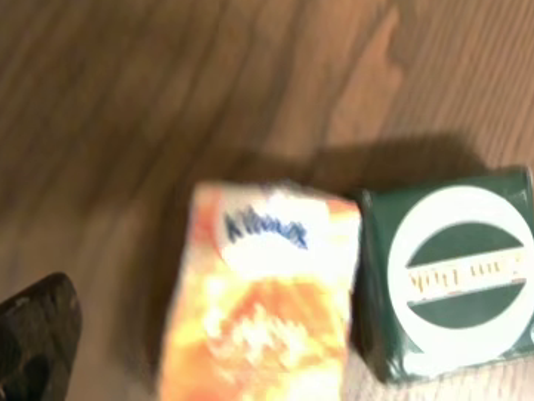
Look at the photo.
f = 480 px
Is the gripper going to be short of the yellow snack bag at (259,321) even after moving 7cm in the direction it points? Yes or no? no
Across and up/down, how far is the yellow snack bag from where the TCP is pointing (cm)? A rough figure will do. Use a full sentence. For the TCP to aim directly at the yellow snack bag, the required in-plane correction is 1cm to the left and 4cm down.
